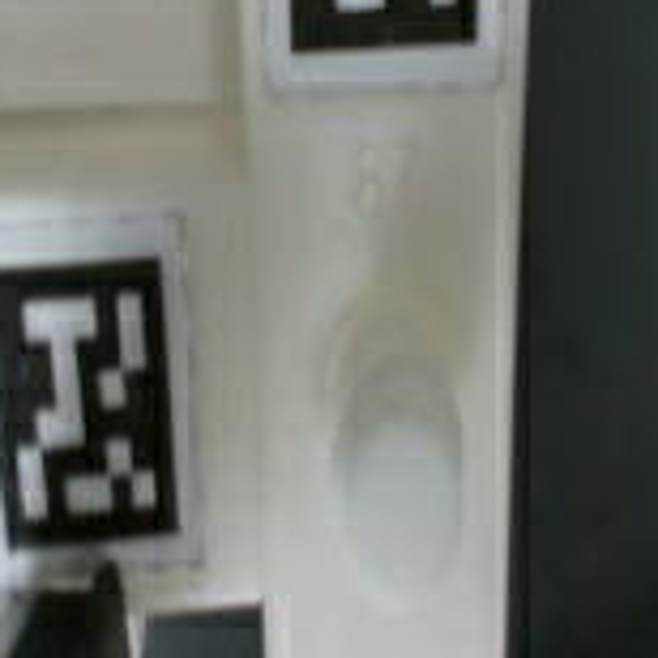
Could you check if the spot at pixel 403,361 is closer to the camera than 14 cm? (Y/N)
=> Y.
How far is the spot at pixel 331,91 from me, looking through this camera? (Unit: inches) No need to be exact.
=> 3 in.
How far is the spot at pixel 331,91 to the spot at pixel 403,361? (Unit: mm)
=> 19 mm.
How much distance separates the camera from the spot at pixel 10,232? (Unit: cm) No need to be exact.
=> 8 cm.
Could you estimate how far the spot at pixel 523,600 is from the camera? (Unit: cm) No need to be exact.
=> 21 cm.
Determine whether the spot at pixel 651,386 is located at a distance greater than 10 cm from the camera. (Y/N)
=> Y.
